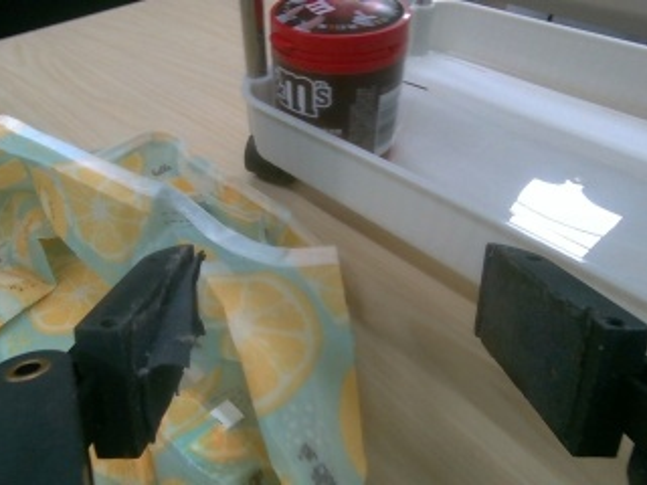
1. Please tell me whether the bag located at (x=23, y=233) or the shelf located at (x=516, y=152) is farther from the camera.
shelf
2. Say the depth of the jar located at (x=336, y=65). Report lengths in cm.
18.8
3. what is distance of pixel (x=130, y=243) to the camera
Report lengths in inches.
7.2
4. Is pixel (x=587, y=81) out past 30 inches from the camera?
Nope
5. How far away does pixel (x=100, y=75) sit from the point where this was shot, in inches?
15.7
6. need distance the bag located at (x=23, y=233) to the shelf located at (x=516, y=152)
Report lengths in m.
0.275
